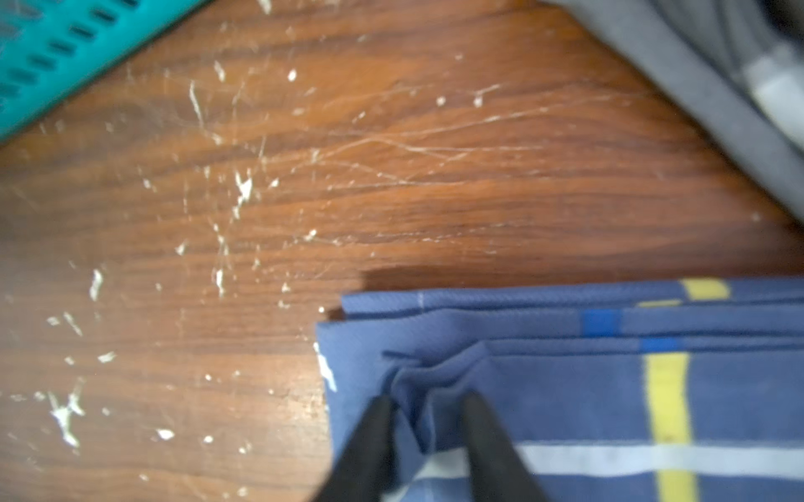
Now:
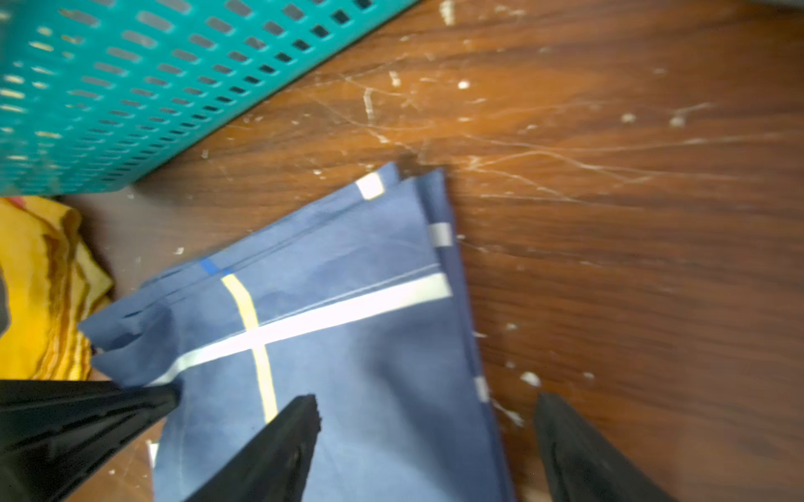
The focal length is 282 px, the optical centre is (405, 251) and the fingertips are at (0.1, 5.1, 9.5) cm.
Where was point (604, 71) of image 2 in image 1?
[416, 58]
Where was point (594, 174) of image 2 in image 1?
[422, 156]
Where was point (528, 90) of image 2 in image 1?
[354, 79]
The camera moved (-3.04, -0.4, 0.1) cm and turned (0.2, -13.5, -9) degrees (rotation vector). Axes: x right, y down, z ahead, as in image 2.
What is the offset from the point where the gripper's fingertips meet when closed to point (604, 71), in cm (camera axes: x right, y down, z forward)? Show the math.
Match in image 1: (416, 58)
Lens distortion: small
With the camera's turn undone = (416, 58) rotated by (-0.2, 13.5, 9) degrees = (516, 59)
Shift in x = 516 - 604 = -88 px
Pixels from centre = 516 - 405 = 111 px
Depth = (focal length * move right - pixels from centre * move ahead) / shift = (282 * (-3.04) - 111 * 0.1) / (-88) = (-857.28 - 11.1) / (-88) = -868.38 / (-88) = 9.9 cm
Right of the camera ≈ 7.0 cm
Down from the camera ≈ -5.9 cm
Offset = (right, down, depth) - fingertips = (7.0, -5.9, 9.9) - (0.1, 5.1, 9.5) = (6.9, -11.0, 0.4) cm
Between the fingers? no
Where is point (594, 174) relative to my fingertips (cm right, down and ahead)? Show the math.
Match in image 1: (422, 156)
Lens distortion: small
With the camera's turn undone = (422, 156) rotated by (-0.2, 13.5, 9) degrees = (506, 162)
Shift in x = 506 - 594 = -88 px
Pixels from centre = 506 - 405 = 101 px
Depth = (focal length * move right - pixels from centre * move ahead) / shift = (282 * (-3.04) - 101 * 0.1) / (-88) = (-857.28 - 10.1) / (-88) = -867.38 / (-88) = 9.9 cm
Right of the camera ≈ 6.6 cm
Down from the camera ≈ -2.5 cm
Offset = (right, down, depth) - fingertips = (6.6, -2.5, 9.9) - (0.1, 5.1, 9.5) = (6.5, -7.6, 0.4) cm
Between the fingers? no
